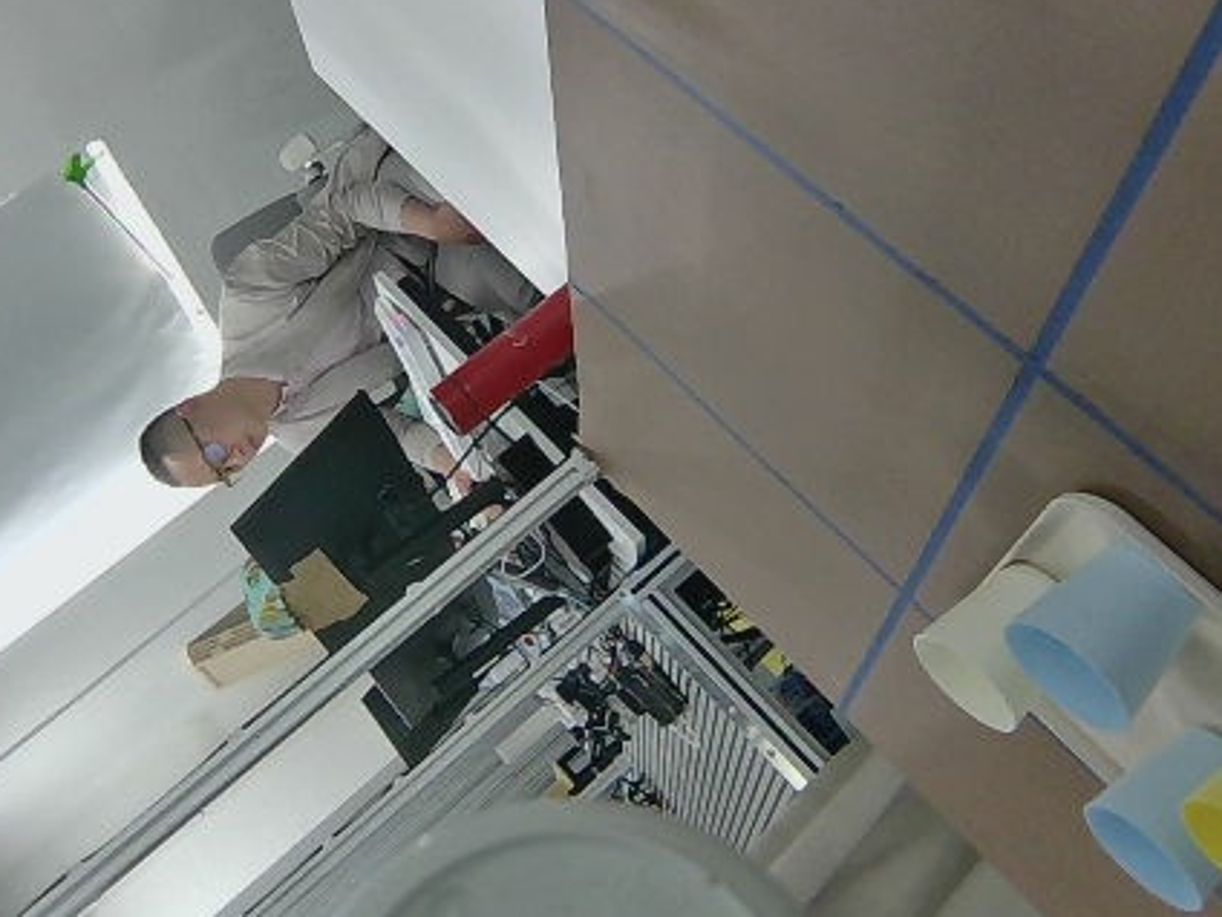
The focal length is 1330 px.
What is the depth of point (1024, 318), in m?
0.693
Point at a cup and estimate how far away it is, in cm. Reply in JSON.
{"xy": [1102, 635], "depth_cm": 69.1}
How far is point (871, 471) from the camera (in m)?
0.963
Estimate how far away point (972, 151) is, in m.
0.641
